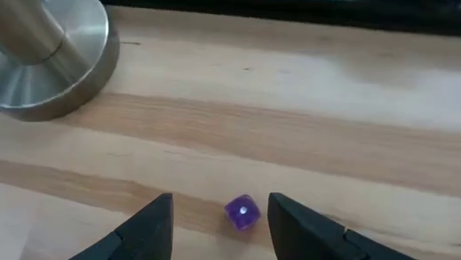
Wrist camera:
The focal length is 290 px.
To pick up the small purple die at (242, 210), how wide is it across? [m] Just the number.
=> 0.015
How far is the small purple die at (242, 210) from me, looking through this camera? [m] Just the number.
=> 0.144
